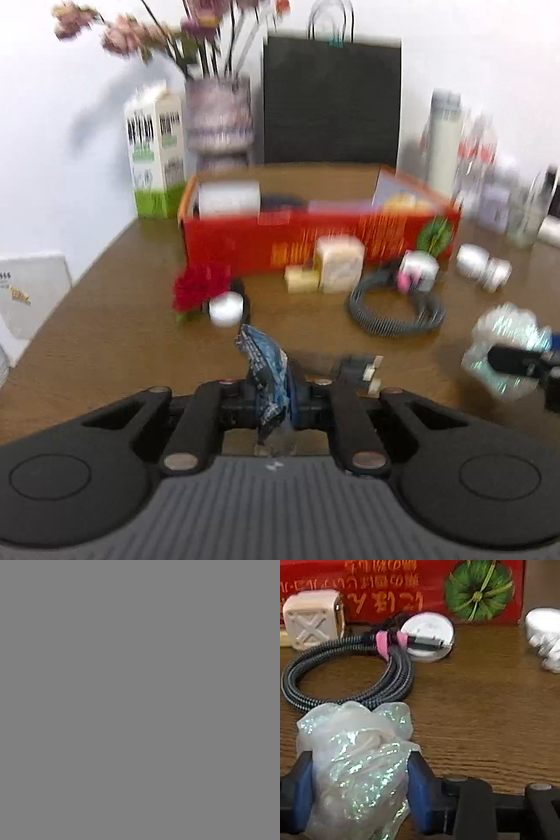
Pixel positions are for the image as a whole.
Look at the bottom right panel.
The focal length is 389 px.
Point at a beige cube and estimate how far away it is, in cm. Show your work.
Position in the image: (313, 620)
Edges: (284, 625), (343, 611)
Size in pixels = √((343 − 284)² + (625 − 611)²) = 61 px
Physical size ≈ 4.8 cm
Depth = focal length × physical size ÷ size in pixels = 389 × 4.8 ÷ 61 = 30.6 cm
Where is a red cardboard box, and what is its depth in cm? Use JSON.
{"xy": [350, 596], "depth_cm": 32.0}
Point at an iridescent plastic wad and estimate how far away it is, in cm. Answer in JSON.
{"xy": [357, 778], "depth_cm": 11.9}
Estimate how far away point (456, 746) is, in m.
0.203
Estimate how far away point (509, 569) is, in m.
0.283
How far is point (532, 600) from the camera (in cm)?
35.5
